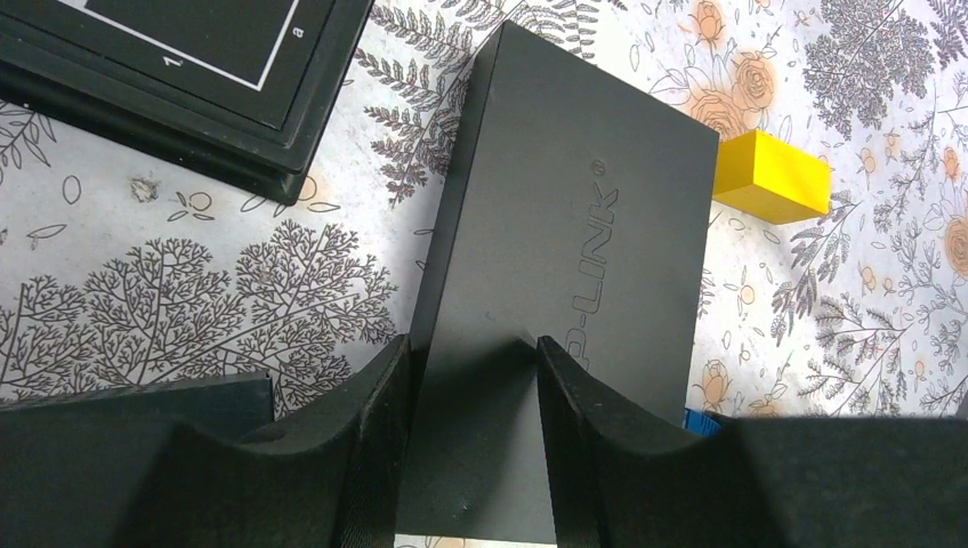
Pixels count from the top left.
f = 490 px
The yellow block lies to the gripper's right.
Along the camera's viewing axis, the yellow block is 0.207 m out.
